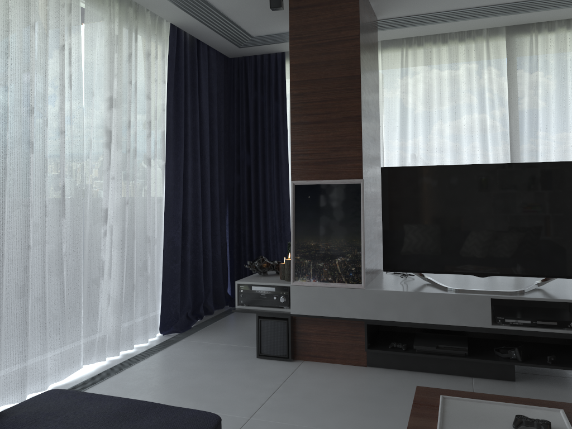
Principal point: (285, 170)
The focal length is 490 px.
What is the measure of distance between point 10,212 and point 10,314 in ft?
1.79

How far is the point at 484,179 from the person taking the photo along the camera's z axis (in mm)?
3123

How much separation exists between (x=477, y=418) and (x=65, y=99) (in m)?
2.75

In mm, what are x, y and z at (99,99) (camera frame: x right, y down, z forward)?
(-1266, -485, 3353)

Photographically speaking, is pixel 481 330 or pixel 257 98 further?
pixel 257 98

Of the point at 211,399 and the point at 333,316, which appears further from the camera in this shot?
the point at 333,316

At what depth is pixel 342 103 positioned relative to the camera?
330 cm

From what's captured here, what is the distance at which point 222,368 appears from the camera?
10.4ft

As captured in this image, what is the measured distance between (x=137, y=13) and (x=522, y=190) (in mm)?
3032

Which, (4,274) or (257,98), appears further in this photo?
(257,98)

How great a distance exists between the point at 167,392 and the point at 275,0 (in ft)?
8.47

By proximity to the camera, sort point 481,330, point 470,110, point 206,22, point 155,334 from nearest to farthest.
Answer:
point 481,330 → point 155,334 → point 206,22 → point 470,110

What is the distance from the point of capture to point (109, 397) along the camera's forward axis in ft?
6.50

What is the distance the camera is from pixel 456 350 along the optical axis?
9.68 feet

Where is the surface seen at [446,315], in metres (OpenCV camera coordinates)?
(0.97, 0.87, 2.97)

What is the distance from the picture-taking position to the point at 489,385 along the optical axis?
2.84 metres

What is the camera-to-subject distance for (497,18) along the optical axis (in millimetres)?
4094

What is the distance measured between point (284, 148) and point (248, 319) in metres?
1.67

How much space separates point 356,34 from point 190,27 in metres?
1.61

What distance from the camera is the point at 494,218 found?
10.2 feet

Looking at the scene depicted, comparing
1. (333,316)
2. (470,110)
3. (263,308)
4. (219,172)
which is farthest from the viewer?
(219,172)

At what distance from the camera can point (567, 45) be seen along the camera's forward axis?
4.21 m

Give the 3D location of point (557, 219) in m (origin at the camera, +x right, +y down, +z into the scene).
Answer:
(1.64, 0.30, 2.98)
